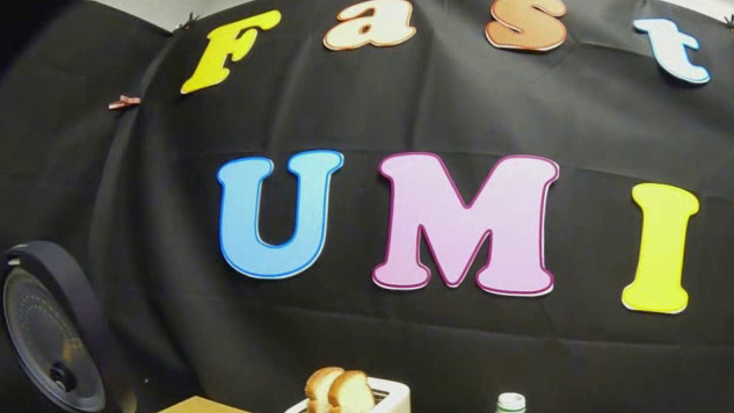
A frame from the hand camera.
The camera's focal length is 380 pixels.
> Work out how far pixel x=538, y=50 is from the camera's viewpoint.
74.2 centimeters
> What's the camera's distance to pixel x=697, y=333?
48.9 centimeters
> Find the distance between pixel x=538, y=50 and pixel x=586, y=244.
52.7 centimeters
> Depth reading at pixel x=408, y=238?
71.0 centimeters
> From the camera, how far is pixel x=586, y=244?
60.8 centimeters
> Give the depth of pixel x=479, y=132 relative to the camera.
72.3 centimeters
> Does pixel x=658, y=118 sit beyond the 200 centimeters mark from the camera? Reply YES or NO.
NO
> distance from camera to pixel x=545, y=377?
57.0 centimeters
